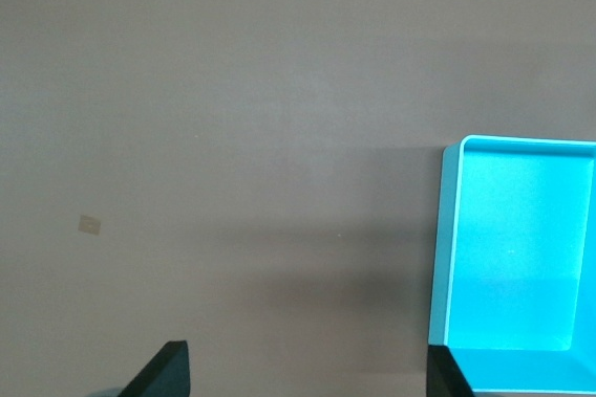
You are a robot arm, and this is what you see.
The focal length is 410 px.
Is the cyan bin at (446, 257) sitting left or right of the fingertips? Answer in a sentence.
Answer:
To reach the cyan bin at (446, 257), the hand has to go right.
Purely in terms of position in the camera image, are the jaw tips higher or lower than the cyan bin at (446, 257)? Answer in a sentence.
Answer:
The jaw tips are lower in the camera image.
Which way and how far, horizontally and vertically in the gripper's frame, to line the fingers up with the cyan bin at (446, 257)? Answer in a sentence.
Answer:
The alignment correction needed for the cyan bin at (446, 257) in the gripper frame is 0.153 m right and 0.046 m down.
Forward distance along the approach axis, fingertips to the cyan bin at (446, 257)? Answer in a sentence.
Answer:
In the gripper's forward direction, the gap from the tips to the cyan bin at (446, 257) measures 0.352 m.
